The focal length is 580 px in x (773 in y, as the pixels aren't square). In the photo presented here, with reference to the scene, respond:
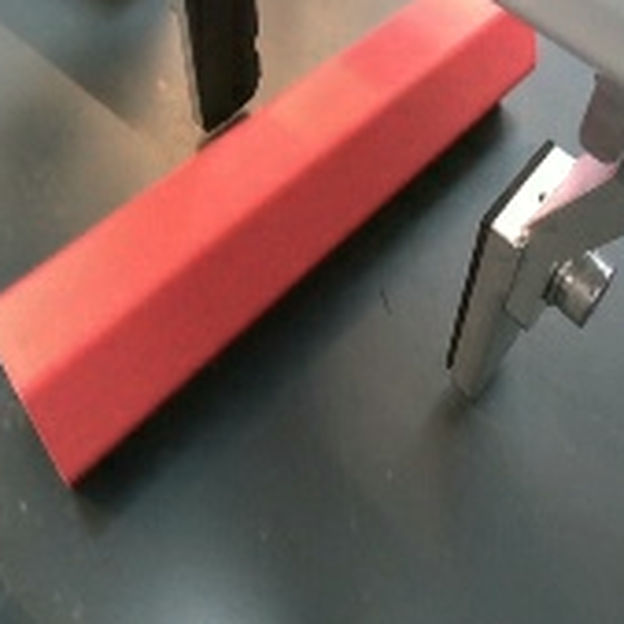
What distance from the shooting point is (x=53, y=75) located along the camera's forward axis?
18.2 cm

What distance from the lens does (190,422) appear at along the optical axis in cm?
12.9

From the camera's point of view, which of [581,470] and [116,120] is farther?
[116,120]

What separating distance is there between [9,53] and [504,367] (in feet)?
0.554

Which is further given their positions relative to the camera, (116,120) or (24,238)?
(116,120)

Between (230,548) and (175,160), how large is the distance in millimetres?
88

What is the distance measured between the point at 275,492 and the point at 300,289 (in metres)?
0.041

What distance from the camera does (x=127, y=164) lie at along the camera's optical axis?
0.165m

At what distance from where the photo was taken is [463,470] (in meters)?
0.125

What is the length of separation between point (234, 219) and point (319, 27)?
3.98 inches

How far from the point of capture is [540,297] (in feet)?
0.374

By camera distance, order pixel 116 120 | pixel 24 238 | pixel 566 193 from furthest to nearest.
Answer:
pixel 116 120 → pixel 24 238 → pixel 566 193

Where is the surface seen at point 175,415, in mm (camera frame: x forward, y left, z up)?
(129, 31, -17)

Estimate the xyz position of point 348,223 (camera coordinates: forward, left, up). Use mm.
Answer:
(135, -9, 15)

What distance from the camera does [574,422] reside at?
0.131m

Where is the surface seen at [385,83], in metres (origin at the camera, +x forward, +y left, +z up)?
(0.138, -0.018, 0.041)

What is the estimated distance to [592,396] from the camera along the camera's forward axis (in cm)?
13.5

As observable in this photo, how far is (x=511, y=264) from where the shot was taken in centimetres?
11.3

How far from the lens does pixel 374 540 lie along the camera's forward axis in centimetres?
11.8

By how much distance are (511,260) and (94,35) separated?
150 mm

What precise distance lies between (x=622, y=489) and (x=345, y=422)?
6.1 centimetres

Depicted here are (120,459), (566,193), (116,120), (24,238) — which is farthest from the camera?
(116,120)

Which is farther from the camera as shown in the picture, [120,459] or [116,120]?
[116,120]
